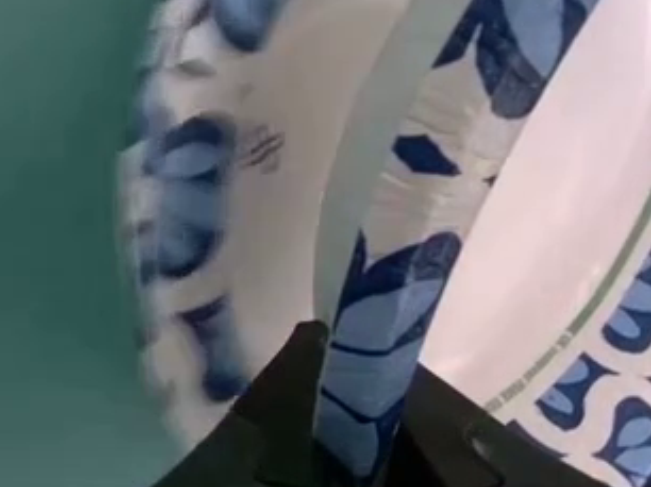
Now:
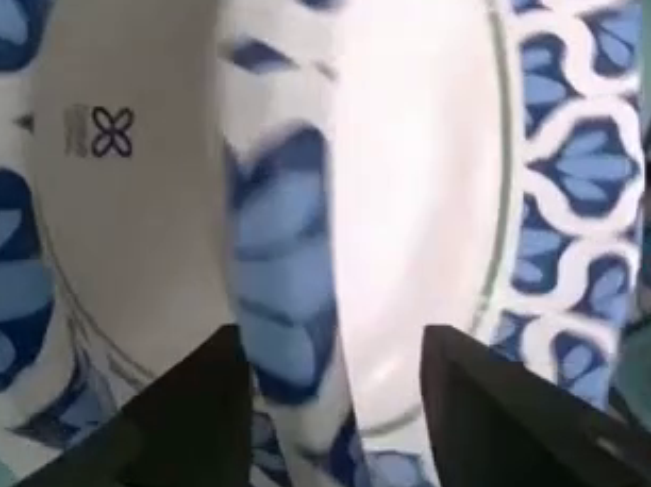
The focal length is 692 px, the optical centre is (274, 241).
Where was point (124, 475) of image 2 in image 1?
on the gripper
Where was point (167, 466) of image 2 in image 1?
on the gripper
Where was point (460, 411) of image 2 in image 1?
on the gripper
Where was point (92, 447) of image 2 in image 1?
on the gripper
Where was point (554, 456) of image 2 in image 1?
on the gripper
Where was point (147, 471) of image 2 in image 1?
on the gripper
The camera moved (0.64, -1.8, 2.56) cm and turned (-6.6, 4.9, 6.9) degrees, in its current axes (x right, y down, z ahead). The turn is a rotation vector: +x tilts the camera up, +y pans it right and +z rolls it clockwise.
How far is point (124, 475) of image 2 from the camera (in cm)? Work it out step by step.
Same point in image 1: it moves with the camera, so can't triangulate
Depth by eye ≈ 6.2 cm
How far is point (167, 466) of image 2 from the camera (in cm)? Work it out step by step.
Same point in image 1: it moves with the camera, so can't triangulate
Depth by eye ≈ 6.4 cm
